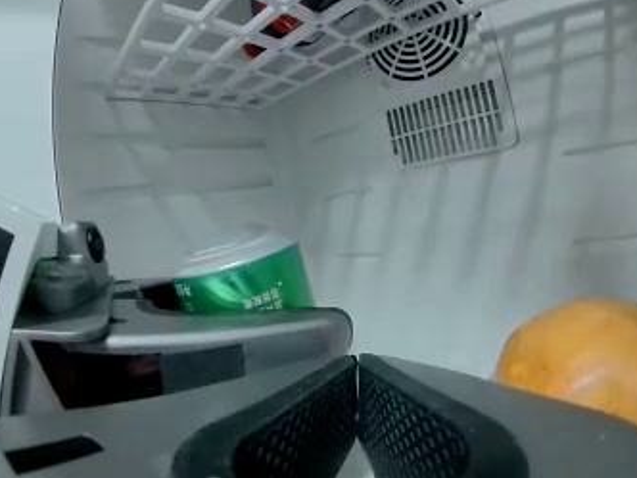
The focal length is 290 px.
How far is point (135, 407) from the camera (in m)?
0.050
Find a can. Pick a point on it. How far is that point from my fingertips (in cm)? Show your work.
Where the fingertips would meet: at (340, 353), depth: about 10.7 cm
Can: at (258, 273), depth: about 11.3 cm
Ahead = object depth - fingertip depth = 11.3 - 10.7 = 0.6 cm
Right of the fingertips: about -3.4 cm
Down from the fingertips: about -3.0 cm
Total distance = sqrt(ahead^2 + right^2 + down^2) = sqrt(0.6^2 + (-3.4)^2 + (-3.0)^2) = 4.6 cm
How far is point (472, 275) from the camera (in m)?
0.217
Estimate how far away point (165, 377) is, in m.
0.078
